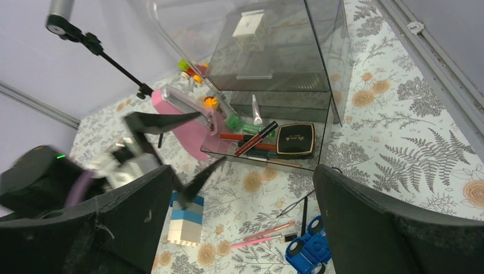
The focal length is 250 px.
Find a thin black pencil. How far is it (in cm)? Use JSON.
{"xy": [304, 208], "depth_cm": 44.3}
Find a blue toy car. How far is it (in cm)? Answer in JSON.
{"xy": [308, 251], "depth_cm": 37.9}
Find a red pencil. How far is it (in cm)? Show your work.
Location: (257, 138)
Edges: (236, 155), (277, 123)
Apparent span = √((277 - 236)² + (155 - 123)²) = 52 px
True span ≈ 10.1 cm
Depth = focal length · true span / apparent span = 250 · 10.1 / 52 = 48.6 cm
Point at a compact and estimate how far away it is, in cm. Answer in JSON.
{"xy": [295, 138], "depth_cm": 42.9}
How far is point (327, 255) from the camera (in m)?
0.378
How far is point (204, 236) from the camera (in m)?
0.513
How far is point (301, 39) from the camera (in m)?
0.405
